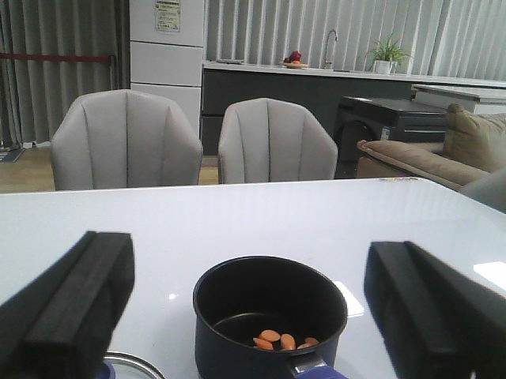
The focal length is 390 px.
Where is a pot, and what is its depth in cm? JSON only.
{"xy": [248, 295], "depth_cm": 51.4}
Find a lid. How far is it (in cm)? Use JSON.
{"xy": [120, 365], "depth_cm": 42.9}
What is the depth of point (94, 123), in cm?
131.9
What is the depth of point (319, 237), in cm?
77.2
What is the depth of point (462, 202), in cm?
103.1
